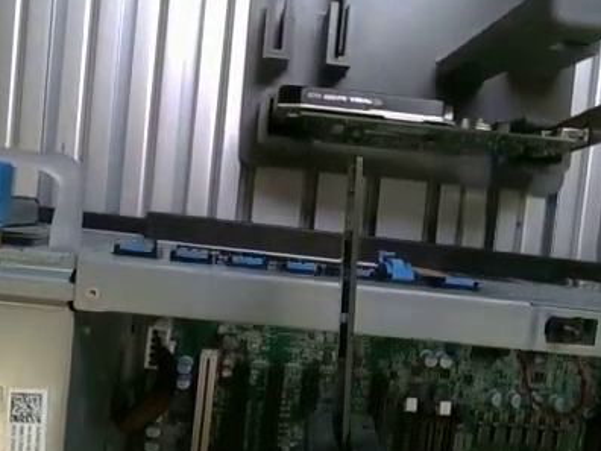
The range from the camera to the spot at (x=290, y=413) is thirty-six centimetres.
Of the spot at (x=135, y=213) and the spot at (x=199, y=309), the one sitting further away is the spot at (x=135, y=213).
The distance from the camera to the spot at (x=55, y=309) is twenty centimetres.
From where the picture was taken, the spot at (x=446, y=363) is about thirty-six centimetres away.
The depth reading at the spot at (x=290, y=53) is thirty-six centimetres.
